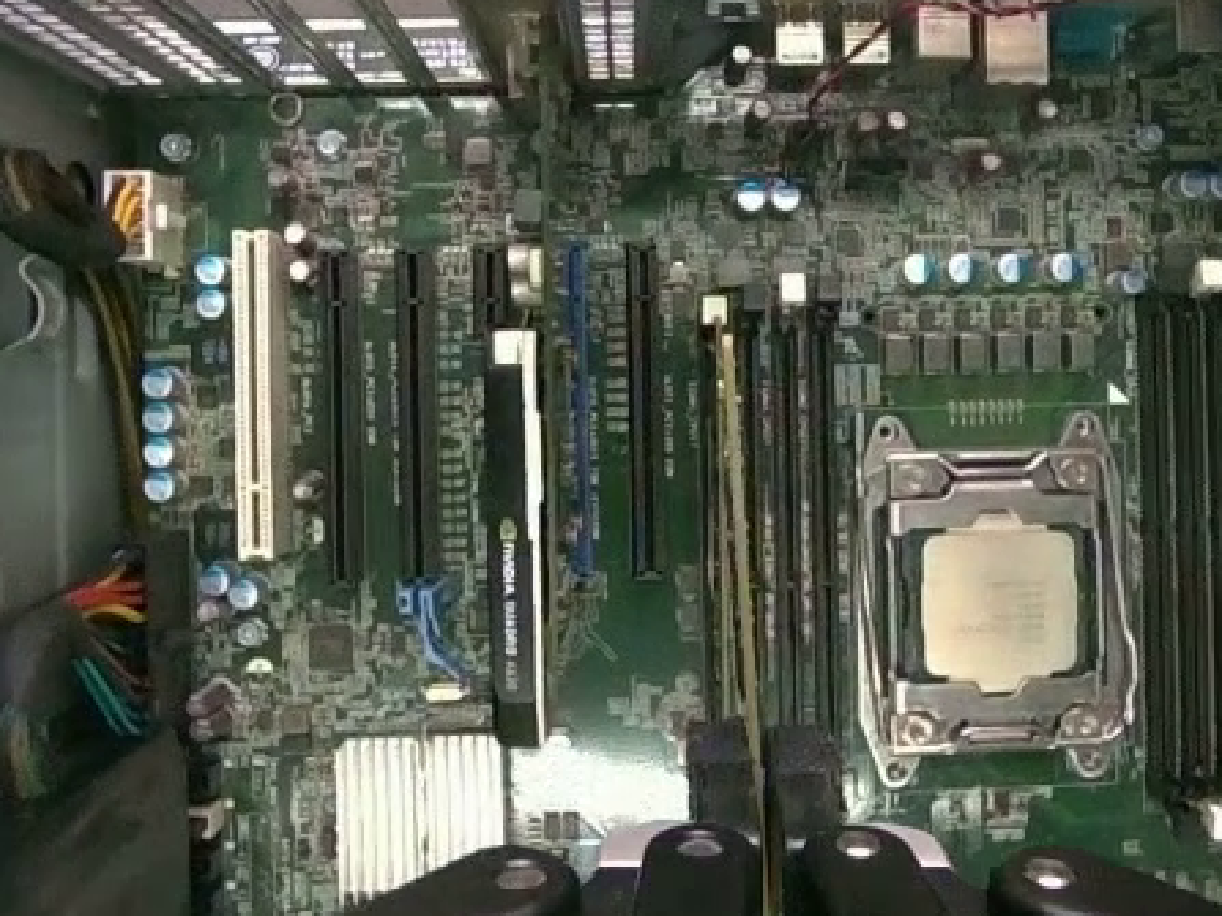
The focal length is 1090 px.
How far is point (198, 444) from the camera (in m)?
0.291
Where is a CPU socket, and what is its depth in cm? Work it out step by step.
Location: (988, 586)
Opposite edges: (985, 449), (1001, 750)
Apparent size = sqrt((1001 - 985)^2 + (750 - 449)^2) = 301 px
Actual size: about 8.3 cm
Depth = focal length * actual size / apparent size = 1090 * 8.3 / 301 = 30.1 cm
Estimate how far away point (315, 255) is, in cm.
29.2
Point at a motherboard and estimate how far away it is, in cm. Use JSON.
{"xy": [594, 430], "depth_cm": 29.8}
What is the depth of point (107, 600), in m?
0.255
